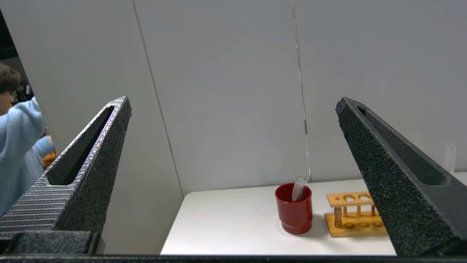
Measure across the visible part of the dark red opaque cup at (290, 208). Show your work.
Actual size ≈ 7.4 cm
Opposite edges: (277, 209), (311, 207)
Size in the image = √((311 - 277)² + (209 - 207)²) = 34 px
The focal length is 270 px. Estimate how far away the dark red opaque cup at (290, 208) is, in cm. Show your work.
Distance = focal length · actual size / size in the image = 270 · 7.4 / 34 = 58.8 cm
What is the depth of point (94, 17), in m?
0.739
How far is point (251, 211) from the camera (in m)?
0.698
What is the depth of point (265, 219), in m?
0.661
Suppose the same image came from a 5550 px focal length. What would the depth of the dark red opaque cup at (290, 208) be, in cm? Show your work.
Distance = focal length · actual size / size in the image = 5550 · 7.4 / 34 = 1207.9 cm
